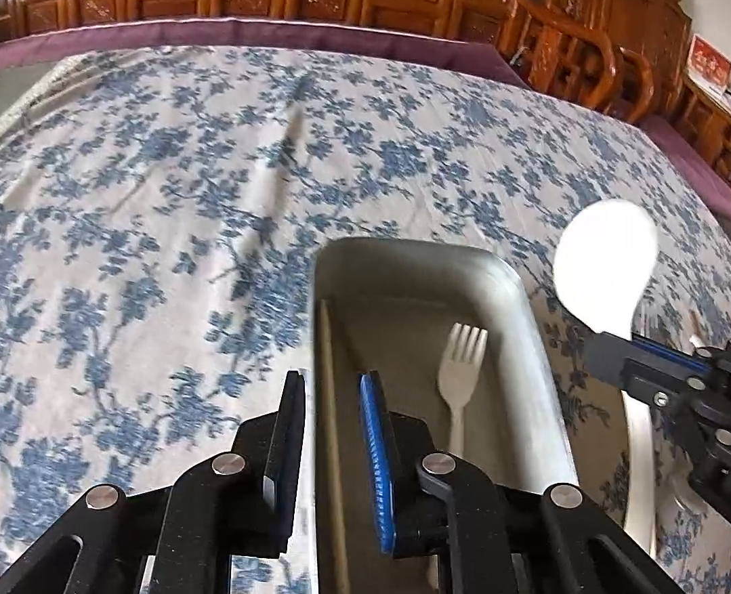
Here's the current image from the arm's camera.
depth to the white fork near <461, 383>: 23.9 cm
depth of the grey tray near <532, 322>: 21.9 cm
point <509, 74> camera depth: 95.8 cm
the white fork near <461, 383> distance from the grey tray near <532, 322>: 5.5 cm
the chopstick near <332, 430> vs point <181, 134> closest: the chopstick near <332, 430>
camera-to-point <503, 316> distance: 24.5 cm
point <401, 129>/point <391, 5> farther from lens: point <391, 5>
